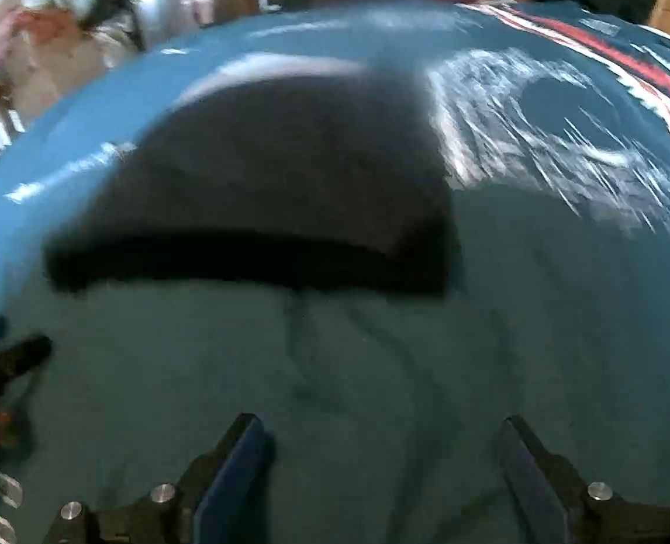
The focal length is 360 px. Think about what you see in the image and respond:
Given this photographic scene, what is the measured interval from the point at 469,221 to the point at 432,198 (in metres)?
0.035

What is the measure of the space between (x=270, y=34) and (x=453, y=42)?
419 millimetres

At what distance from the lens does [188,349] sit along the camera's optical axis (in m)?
0.156

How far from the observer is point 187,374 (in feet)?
0.485

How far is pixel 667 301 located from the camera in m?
0.122

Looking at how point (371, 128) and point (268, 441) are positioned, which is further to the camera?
point (371, 128)

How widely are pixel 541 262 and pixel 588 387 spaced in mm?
68

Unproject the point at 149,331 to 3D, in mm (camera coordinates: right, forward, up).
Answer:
(-96, 166, -27)

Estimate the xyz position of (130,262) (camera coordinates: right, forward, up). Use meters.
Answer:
(-0.123, 0.191, 0.010)

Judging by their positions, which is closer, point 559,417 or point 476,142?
point 559,417

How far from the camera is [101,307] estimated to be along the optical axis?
186 millimetres

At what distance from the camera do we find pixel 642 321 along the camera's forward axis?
0.397 ft

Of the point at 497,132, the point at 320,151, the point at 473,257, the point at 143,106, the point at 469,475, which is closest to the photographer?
the point at 469,475

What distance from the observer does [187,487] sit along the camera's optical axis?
74 millimetres

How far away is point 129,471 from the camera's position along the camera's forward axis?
119 mm

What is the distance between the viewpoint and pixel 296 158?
204mm

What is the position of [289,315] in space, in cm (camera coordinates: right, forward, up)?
(-2.1, 16.2, -1.9)

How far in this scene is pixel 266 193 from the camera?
180mm

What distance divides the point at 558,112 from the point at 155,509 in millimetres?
370

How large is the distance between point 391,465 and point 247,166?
0.562 feet

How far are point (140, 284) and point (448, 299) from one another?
16.8cm

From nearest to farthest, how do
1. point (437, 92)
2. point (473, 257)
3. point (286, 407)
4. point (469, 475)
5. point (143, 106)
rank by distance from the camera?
point (469, 475)
point (286, 407)
point (473, 257)
point (437, 92)
point (143, 106)
